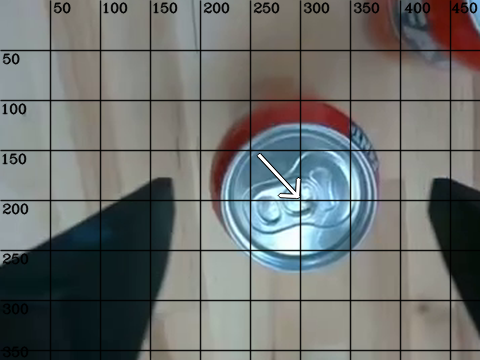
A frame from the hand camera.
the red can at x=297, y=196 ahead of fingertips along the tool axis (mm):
40
